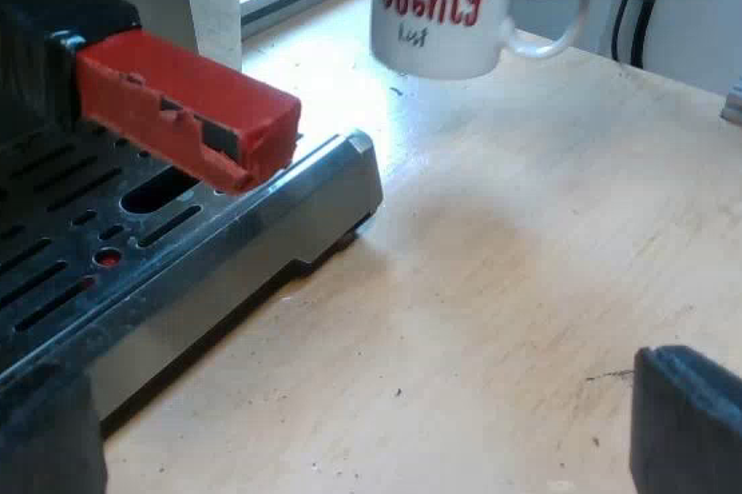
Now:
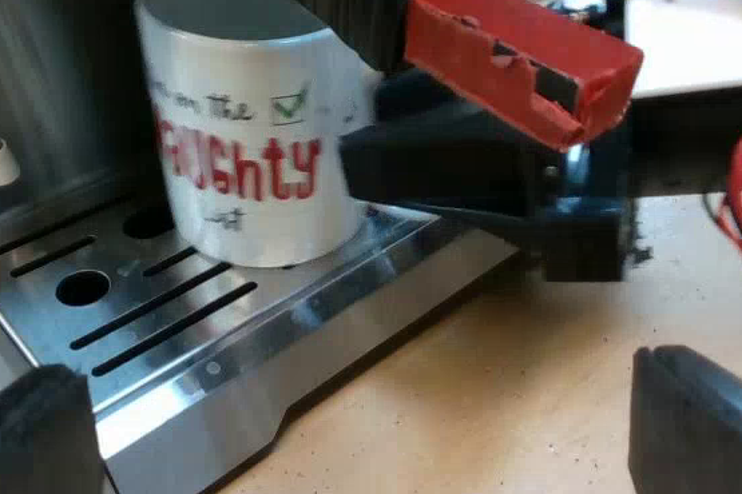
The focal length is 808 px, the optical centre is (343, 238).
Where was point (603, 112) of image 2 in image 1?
[269, 157]
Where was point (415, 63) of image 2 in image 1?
[93, 119]
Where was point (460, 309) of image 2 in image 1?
[220, 343]
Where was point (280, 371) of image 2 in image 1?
hidden
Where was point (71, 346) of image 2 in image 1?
out of view
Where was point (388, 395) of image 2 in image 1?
[151, 444]
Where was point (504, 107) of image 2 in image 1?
[179, 159]
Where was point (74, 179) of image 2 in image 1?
out of view
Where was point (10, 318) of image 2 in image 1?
out of view
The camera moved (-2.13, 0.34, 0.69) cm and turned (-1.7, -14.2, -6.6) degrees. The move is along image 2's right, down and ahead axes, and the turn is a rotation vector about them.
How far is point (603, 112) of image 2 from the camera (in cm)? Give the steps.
Match in image 1: (269, 157)
Lens distortion: small
Without the rotation = (269, 157) rotated by (1.7, 14.2, 6.6) degrees = (482, 135)
Disparity in x = 482 - 603 = -121 px
Pixels from centre = 482 - 343 = 139 px
Depth = (focal length * move right - pixels from centre * move ahead) / disparity = (808 * (-2.13) - 139 * 0.69) / (-121) = (-1721.04 - 95.91) / (-121) = -1816.95 / (-121) = 15.0 cm
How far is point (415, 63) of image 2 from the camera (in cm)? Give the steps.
Match in image 1: (93, 119)
Lens distortion: small
Without the rotation = (93, 119) rotated by (1.7, 14.2, 6.6) degrees = (316, 84)
Disparity in x = 316 - 415 = -99 px
Pixels from centre = 316 - 343 = -27 px
Depth = (focal length * move right - pixels from centre * move ahead) / disparity = (808 * (-2.13) - (-27) * 0.69) / (-99) = (-1721.04 - (-18.63)) / (-99) = -1702.41 / (-99) = 17.2 cm
